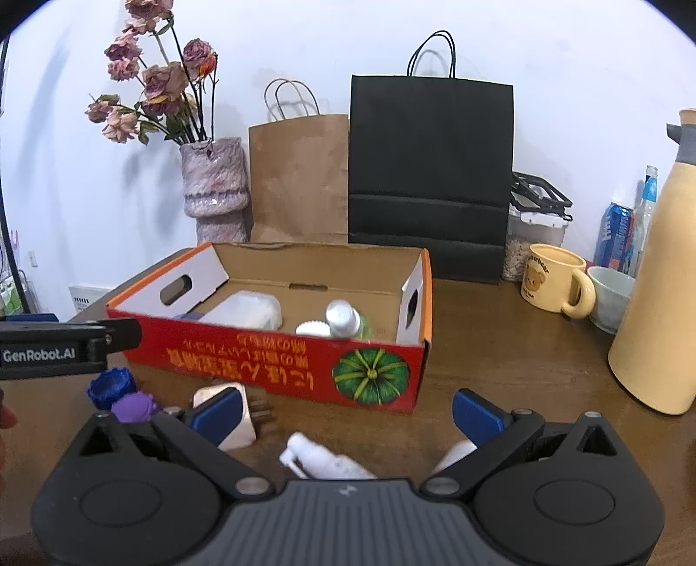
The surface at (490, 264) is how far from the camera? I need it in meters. 0.484 m, roughly.
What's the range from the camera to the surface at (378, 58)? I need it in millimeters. Depth: 457 mm.
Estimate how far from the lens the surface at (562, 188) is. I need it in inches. The depth is 19.4 in.
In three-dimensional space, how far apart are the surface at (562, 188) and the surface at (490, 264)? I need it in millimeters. Straight line: 247 mm.
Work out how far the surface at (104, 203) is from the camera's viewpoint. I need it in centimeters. 74.1 cm.
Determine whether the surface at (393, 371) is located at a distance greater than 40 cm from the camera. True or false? False.
